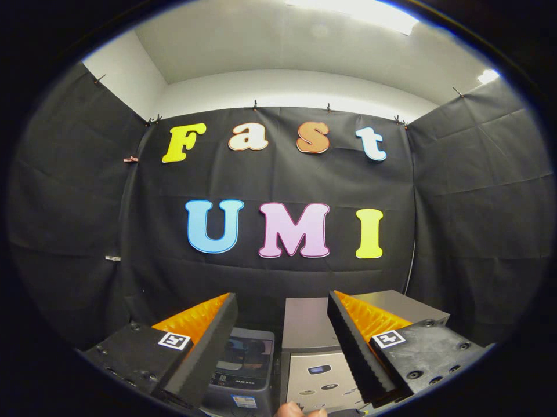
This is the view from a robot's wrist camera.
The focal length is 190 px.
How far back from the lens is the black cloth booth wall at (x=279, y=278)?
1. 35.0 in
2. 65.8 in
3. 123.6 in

1.

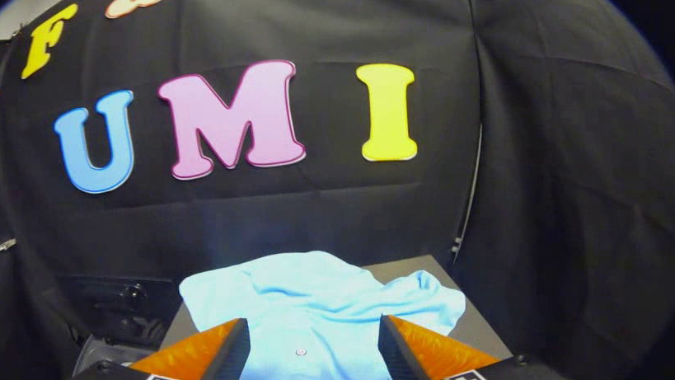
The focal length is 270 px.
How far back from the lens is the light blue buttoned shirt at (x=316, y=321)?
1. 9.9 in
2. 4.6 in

1.

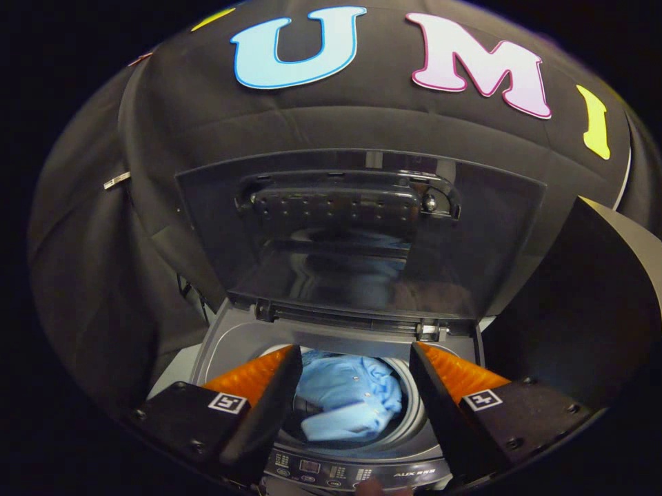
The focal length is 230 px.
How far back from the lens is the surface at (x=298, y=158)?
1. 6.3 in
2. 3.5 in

1.

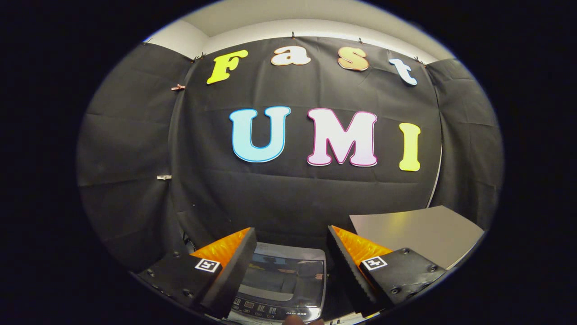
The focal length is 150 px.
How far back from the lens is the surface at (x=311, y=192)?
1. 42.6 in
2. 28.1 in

2.

